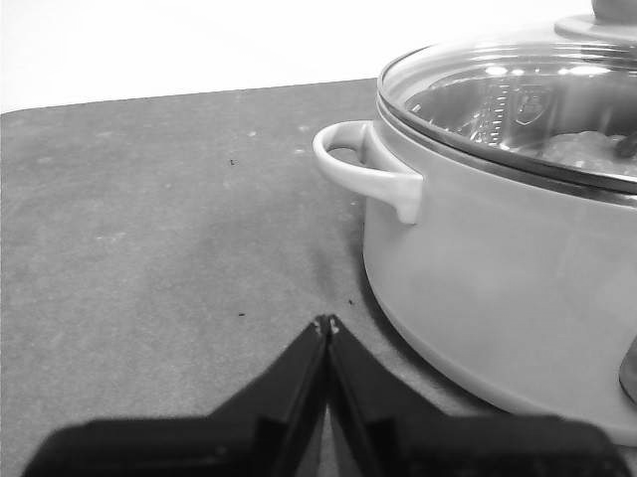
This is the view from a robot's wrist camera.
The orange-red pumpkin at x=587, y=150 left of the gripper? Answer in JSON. {"result": false}
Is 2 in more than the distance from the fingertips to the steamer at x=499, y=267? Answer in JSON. {"result": false}
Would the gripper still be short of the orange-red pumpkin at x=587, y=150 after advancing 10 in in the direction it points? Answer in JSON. {"result": false}
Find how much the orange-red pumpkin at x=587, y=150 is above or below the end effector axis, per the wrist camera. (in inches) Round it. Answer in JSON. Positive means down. {"down_in": -1}
